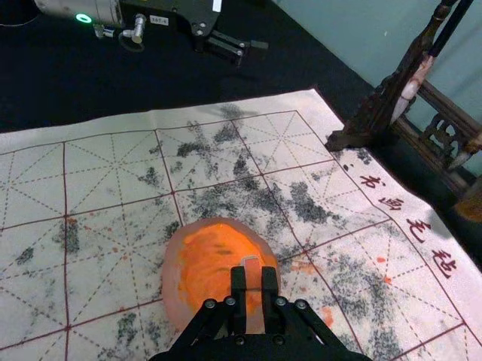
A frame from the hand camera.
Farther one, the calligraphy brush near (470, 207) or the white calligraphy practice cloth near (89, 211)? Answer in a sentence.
The white calligraphy practice cloth is deeper.
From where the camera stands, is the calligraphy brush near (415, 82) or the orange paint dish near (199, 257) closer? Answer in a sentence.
That would be the orange paint dish.
